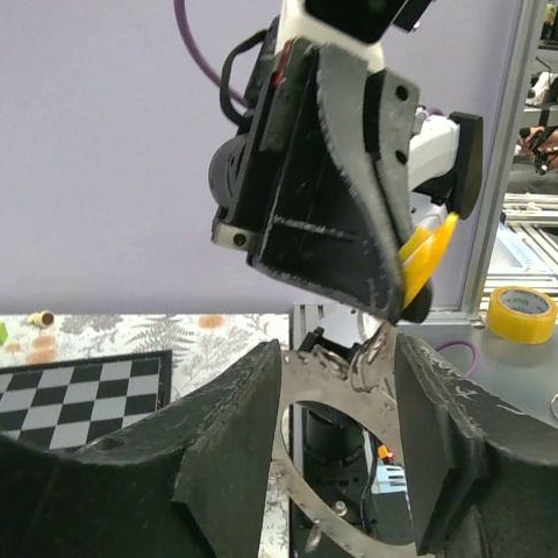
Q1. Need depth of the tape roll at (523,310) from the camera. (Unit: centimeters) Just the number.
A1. 79.5

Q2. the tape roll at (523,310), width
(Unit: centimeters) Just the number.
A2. 10.1

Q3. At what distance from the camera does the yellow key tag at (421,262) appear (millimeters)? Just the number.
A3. 162

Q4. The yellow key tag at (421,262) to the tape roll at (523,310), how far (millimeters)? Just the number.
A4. 687

